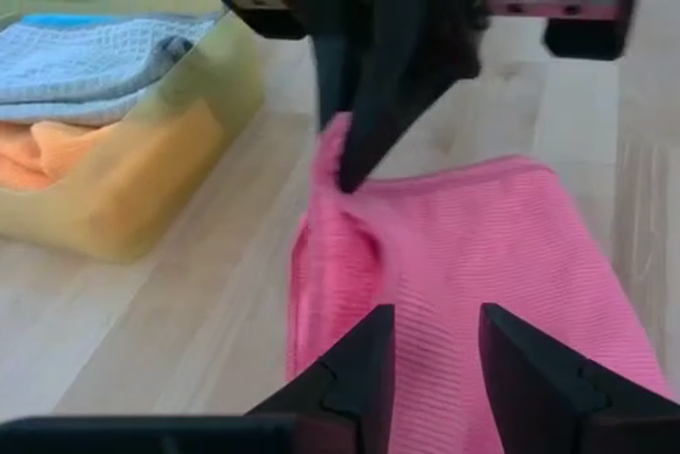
If this photo were printed on thin paper and viewed from the printed side, on which side would the grey towel at (57, 74) be: right or left?
Answer: Left.
Assuming x increases rightward, does the grey towel at (57, 74) have a smaller x-coordinate than the image's centre pixel?
Answer: Yes.
